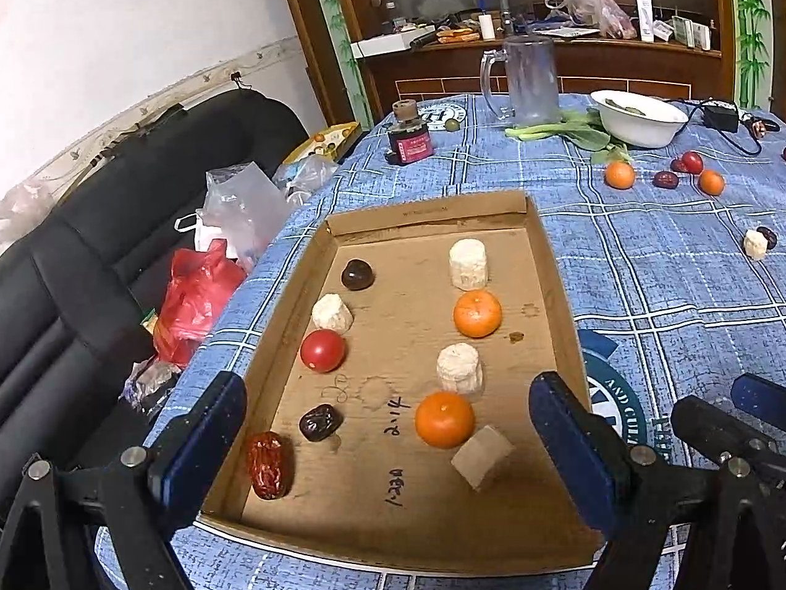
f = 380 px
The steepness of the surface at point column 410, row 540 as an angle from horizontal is 1 deg.
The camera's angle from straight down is 48 deg.
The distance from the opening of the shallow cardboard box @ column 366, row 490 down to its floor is 3 cm.
